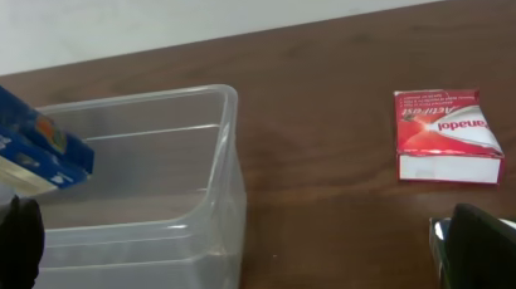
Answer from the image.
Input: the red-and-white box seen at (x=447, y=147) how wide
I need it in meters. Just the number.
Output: 0.067
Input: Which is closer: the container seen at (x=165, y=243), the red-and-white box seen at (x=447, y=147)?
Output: container
